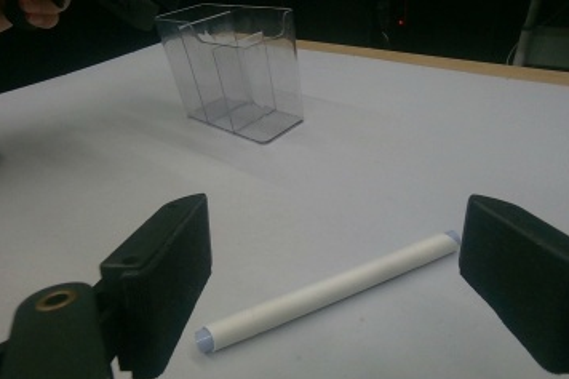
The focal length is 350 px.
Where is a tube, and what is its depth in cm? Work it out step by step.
Location: (326, 291)
Opposite edges: (324, 281), (333, 305)
Size in pixels = √((333 − 324)² + (305 − 281)²) = 26 px
Real size ≈ 1.2 cm
Depth = focal length × real size ÷ size in pixels = 350 × 1.2 ÷ 26 = 16.2 cm
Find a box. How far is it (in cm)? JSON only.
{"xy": [234, 67], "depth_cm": 28.1}
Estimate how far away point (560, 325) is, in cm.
6.6
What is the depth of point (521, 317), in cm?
7.6
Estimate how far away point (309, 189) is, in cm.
25.6
